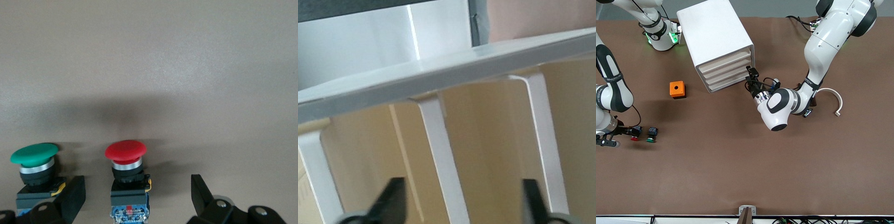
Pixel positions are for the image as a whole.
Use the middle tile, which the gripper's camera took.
In this image, which is closer: pixel (566, 100) or pixel (349, 217)?
pixel (349, 217)
How far is pixel (481, 65) from where the picture was taken? Roughly is fine.
7 inches
Estimate the camera's range to pixel (525, 192). Roughly is fine.
6 inches
Compare the depth of pixel (428, 133) and pixel (497, 14). Which is farther?
pixel (497, 14)
So how far away from us is pixel (560, 23) in this picture? Roughly is fine.
13 inches
Please estimate how far pixel (566, 100) lies from pixel (349, 217). Roughly is fine.
8 inches
